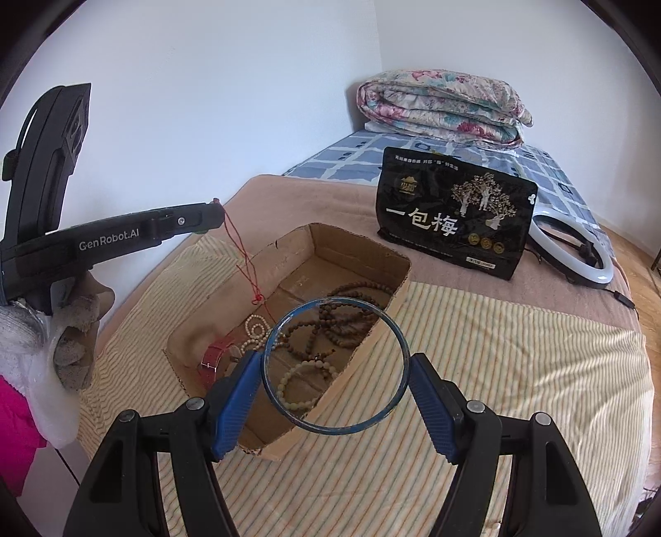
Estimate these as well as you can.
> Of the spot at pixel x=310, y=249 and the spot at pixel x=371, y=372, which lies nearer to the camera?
The spot at pixel x=371, y=372 sits closer.
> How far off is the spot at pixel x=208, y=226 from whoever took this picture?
Roughly 16.1cm.
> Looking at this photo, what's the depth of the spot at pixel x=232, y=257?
41.0cm from the camera.
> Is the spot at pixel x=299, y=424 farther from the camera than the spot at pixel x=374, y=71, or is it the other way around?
My answer is the spot at pixel x=374, y=71.
